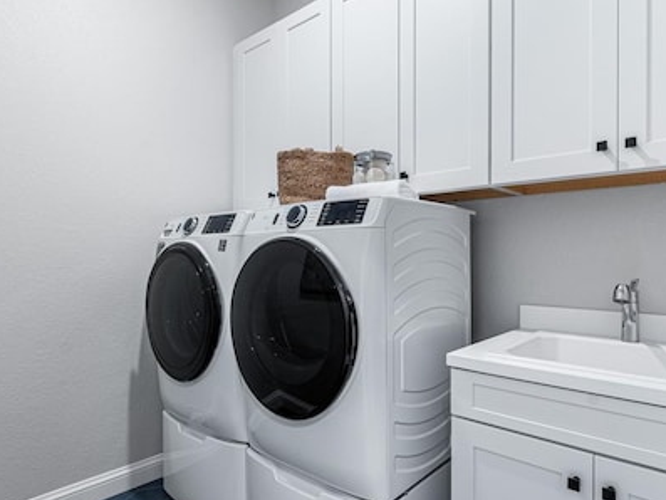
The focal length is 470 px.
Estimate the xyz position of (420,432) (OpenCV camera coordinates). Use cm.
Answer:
(30, 61, 155)

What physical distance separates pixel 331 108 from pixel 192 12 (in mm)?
1092

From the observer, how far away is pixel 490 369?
1.32 meters

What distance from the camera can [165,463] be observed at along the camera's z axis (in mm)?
2235

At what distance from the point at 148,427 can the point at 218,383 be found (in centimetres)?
84

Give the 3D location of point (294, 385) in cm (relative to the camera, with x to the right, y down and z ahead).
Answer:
(-12, 45, 156)

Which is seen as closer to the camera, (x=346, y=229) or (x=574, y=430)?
(x=574, y=430)

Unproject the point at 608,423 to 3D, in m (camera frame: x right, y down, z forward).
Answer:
(0.68, 0.43, 1.11)

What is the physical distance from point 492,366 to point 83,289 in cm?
186

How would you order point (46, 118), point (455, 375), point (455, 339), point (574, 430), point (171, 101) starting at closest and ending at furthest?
point (574, 430), point (455, 375), point (455, 339), point (46, 118), point (171, 101)

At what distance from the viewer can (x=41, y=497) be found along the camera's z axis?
6.95 feet

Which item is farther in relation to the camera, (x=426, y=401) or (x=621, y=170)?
(x=426, y=401)

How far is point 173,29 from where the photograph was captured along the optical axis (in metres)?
2.59

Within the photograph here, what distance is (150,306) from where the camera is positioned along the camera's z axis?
7.23 feet

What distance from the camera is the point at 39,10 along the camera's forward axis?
2.16m

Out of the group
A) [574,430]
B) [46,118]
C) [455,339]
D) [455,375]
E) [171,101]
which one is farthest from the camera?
[171,101]

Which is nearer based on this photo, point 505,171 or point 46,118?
point 505,171

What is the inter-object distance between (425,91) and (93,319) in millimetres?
1809

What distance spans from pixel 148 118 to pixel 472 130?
1.66 metres

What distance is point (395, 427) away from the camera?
4.72 ft

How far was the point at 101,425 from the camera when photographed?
231 cm

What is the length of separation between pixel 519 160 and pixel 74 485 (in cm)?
234

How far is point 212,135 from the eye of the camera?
2.74 m
